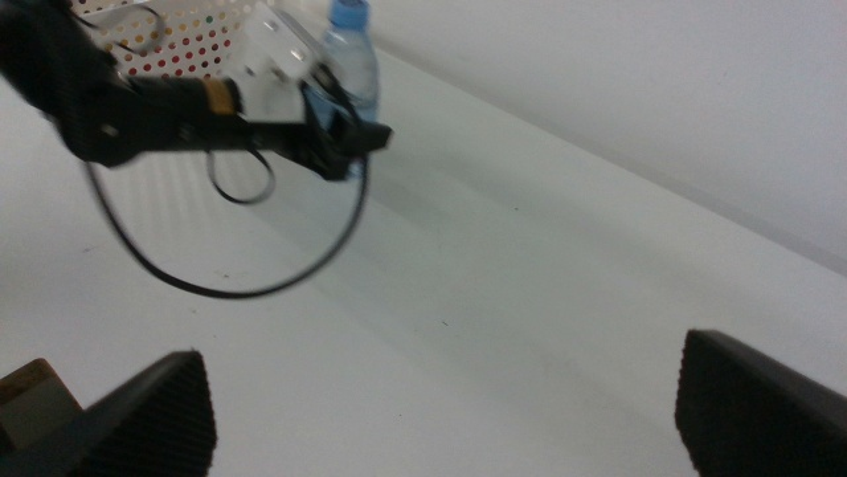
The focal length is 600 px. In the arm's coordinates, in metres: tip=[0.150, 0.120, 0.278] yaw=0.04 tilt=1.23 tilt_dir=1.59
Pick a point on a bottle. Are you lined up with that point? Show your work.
Bottle: at (352, 53)
Where the gripper would land if it went straight down: below the image
Gap right in the image ~ -0.055 m
Gap up in the image ~ 0.377 m
Image right, in the arm's axes = (cos(yaw), sin(yaw)) = (cos(0.04), sin(0.04)) = (0.999, 0.040)
Image up, in the arm's axes = (-sin(yaw), cos(yaw)) = (-0.040, 0.999)
Move = gap right * image right + gap up * image up = -0.055 * (0.999, 0.040) + 0.377 * (-0.040, 0.999) = (-0.070, 0.374) m
Target = tip + move = (0.150, 0.120) + (-0.070, 0.374) = (0.080, 0.494) m
Distance to move = sqrt((-0.070)**2 + 0.374**2) = 0.380 m
Lined up (within 0.02 m)? 0.380 >= 0.02, so no
